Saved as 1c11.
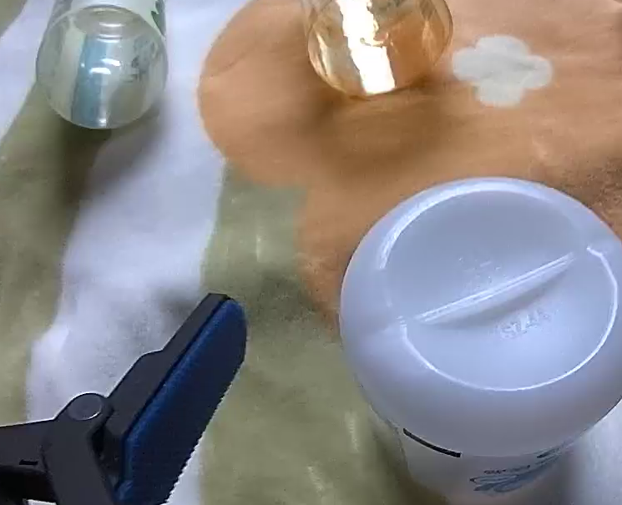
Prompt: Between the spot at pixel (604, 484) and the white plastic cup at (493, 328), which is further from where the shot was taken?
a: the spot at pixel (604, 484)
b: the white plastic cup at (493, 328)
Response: a

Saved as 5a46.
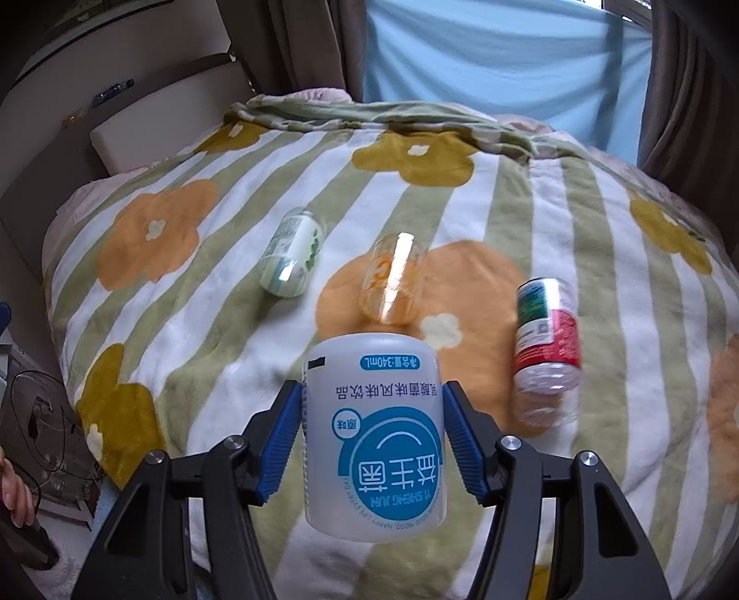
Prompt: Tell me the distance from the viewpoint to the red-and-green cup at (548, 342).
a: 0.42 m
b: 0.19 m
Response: b

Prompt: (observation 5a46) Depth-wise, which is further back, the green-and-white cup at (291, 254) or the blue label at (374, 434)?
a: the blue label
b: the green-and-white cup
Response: b

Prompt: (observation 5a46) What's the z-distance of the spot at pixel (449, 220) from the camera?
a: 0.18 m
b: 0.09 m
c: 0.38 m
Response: c

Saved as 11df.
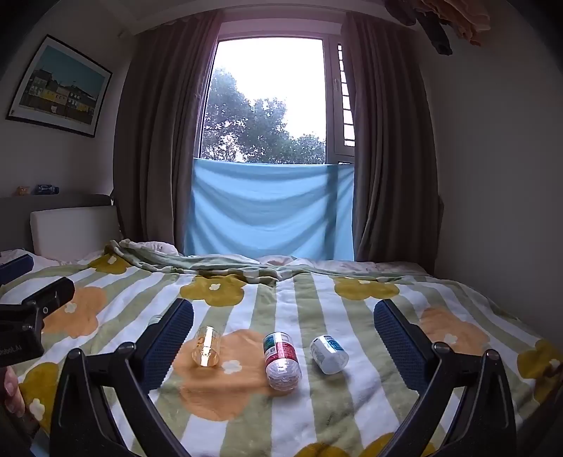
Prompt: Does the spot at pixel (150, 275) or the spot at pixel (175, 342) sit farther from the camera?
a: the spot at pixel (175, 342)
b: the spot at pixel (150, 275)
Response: b

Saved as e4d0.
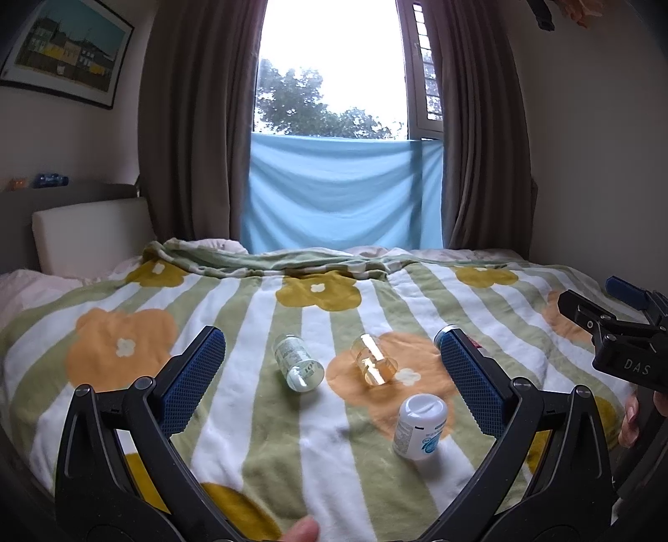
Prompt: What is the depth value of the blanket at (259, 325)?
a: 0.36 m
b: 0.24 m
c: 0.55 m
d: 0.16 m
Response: c

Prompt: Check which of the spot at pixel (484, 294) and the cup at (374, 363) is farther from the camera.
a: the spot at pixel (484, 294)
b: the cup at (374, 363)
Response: a

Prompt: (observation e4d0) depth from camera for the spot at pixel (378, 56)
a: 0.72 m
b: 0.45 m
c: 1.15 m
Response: c

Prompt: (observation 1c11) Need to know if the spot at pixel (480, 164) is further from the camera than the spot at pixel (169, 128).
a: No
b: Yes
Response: a

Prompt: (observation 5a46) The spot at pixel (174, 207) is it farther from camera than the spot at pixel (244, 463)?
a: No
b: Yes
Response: b

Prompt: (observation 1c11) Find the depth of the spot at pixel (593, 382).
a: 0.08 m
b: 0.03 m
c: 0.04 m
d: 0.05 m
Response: a

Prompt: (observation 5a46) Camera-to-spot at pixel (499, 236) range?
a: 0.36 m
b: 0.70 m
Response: a

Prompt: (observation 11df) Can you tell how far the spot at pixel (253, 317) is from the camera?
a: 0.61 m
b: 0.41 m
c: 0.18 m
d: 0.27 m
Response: a

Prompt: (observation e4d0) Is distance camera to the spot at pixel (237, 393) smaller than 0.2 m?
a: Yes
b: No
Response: b

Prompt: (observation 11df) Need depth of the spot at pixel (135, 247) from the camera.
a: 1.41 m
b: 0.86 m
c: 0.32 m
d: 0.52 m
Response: b

